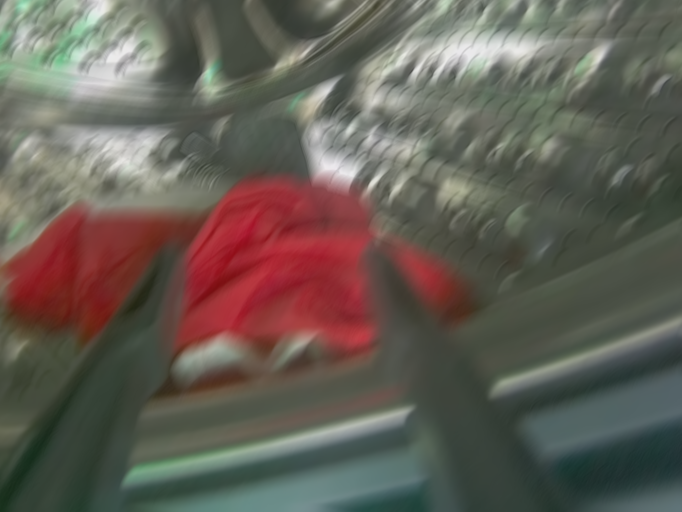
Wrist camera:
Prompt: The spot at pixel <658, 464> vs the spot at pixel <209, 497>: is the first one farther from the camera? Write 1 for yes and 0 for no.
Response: 0

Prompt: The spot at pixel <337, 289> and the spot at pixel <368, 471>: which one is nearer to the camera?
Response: Closer: the spot at pixel <368, 471>

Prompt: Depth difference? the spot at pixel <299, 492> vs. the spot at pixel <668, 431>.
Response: The gap is 26 mm.

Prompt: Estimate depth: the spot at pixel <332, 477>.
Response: The depth is 154 mm.

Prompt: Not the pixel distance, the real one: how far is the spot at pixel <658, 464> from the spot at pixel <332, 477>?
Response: Around 92 mm, point to point.

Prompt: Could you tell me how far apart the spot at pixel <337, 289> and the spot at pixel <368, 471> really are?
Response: About 71 mm.

